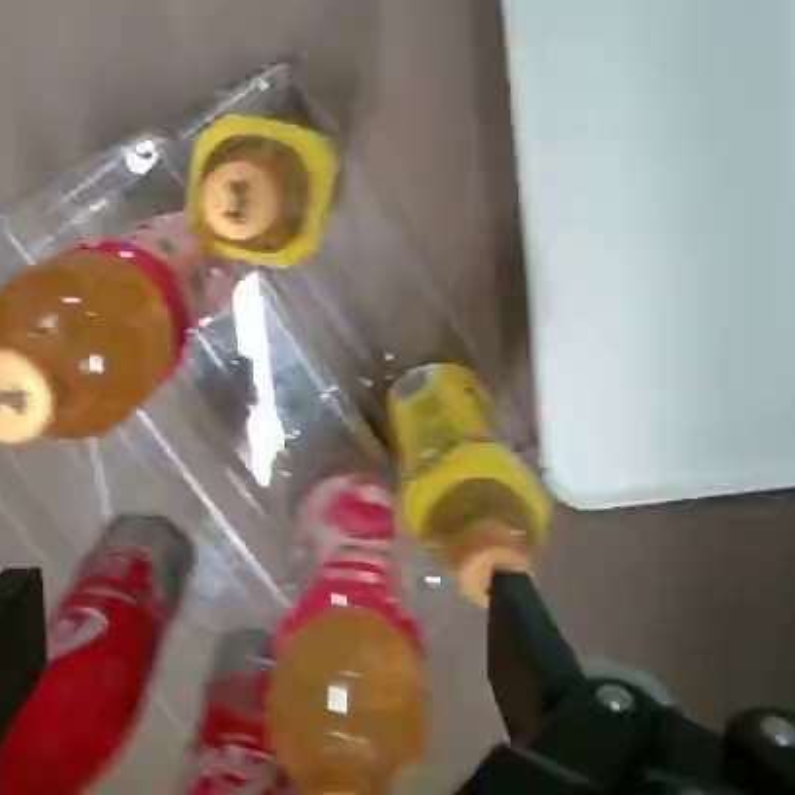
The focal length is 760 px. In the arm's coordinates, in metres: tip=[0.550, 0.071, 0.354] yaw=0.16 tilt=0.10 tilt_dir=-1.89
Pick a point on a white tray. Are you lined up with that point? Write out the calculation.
White tray: pixel (721, 36)
Going straight down, the gripper lands at: (333, 297)
Error right in the picture: about 0.231 m
Error up in the picture: about 0.159 m
Picture right, in the arm's axes = (cos(yaw), sin(yaw)) = (cos(0.16), sin(0.16)) = (0.987, 0.159)
Picture up, in the arm's axes = (-sin(yaw), cos(yaw)) = (-0.159, 0.987)
Move = error right * picture right + error up * picture up = 0.231 * (0.987, 0.159) + 0.159 * (-0.159, 0.987) = (0.203, 0.194) m
Goal = tip + move = (0.550, 0.071) + (0.203, 0.194) = (0.753, 0.265) m
Length of the move = sqrt(0.203^2 + 0.194^2) = 0.281 m
Lined up (within 0.02 m)? 0.281 >= 0.02, so no
